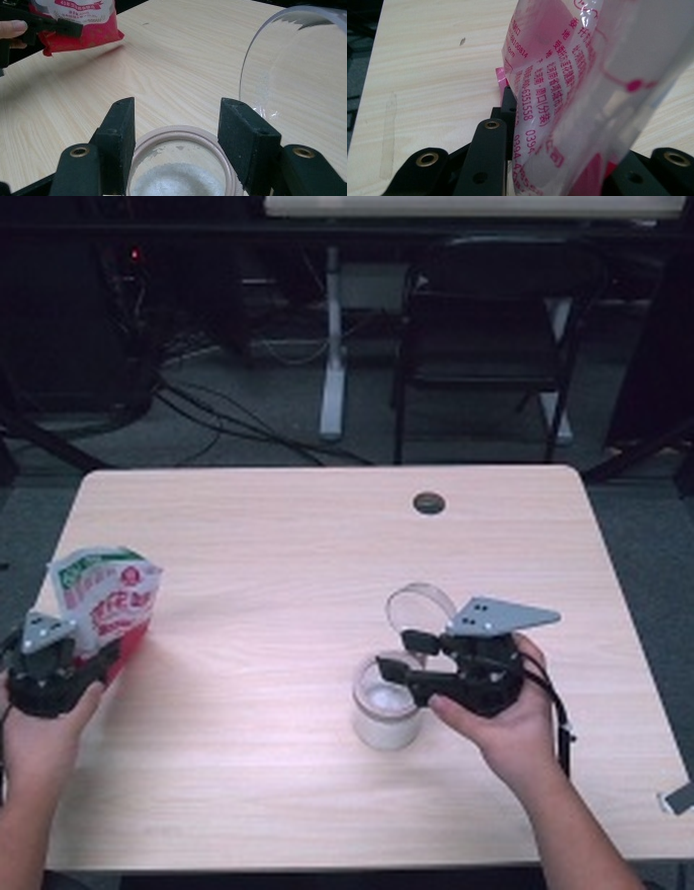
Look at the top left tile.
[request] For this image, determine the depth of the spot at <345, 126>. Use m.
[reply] 0.255
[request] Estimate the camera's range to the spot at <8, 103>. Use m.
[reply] 0.350
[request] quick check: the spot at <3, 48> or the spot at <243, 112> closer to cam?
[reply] spot at <243, 112>
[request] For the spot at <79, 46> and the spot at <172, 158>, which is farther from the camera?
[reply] spot at <79, 46>
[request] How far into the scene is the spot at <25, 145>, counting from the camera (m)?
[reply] 0.282
